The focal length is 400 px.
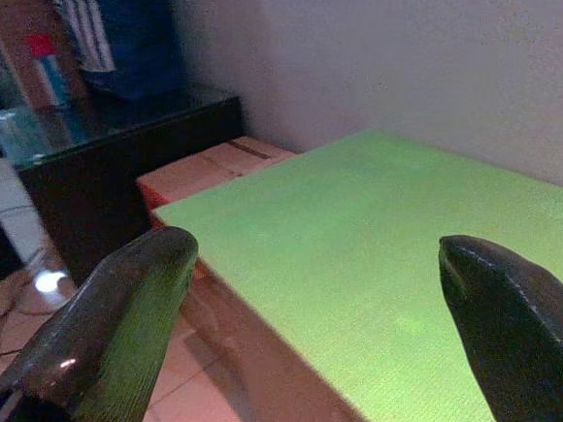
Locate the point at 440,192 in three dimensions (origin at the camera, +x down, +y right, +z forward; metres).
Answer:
(-0.025, 0.220, 0.547)

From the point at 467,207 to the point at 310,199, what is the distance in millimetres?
207

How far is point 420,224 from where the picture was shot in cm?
48.6

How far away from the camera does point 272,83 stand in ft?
2.911

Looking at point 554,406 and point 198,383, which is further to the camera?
point 198,383

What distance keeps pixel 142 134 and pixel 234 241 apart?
0.489 meters

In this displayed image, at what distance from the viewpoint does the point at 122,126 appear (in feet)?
2.815

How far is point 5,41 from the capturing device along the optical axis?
3.028 ft

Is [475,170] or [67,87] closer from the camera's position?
[475,170]

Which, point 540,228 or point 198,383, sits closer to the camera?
point 540,228

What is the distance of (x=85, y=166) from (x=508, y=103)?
76.4 centimetres

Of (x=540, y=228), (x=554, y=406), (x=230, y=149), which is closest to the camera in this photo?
(x=554, y=406)

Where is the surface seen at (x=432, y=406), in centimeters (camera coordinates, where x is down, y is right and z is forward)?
(14.7, 11.3, 29.3)

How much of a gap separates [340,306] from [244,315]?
0.110m

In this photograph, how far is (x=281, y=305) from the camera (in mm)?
387

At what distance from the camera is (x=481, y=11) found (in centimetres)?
53.1

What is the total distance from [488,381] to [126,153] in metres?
0.865

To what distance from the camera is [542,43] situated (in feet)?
1.623

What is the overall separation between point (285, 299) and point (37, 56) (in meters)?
0.939

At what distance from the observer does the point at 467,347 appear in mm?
88

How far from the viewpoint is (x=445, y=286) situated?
0.100 meters

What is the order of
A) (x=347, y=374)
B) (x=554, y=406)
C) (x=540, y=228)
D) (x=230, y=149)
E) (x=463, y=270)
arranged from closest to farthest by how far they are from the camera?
(x=554, y=406), (x=463, y=270), (x=347, y=374), (x=540, y=228), (x=230, y=149)

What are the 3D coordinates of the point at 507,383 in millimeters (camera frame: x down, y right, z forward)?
(33, 43, 74)
